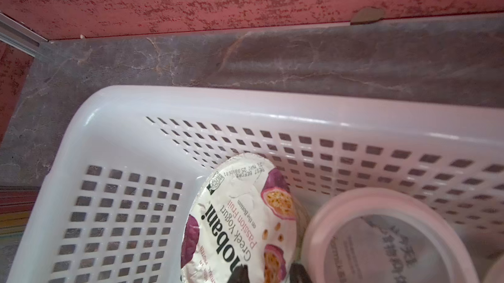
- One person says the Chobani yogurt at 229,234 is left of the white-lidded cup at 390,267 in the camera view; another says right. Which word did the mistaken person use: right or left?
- Right.
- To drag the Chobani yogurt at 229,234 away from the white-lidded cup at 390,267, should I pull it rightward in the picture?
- No.
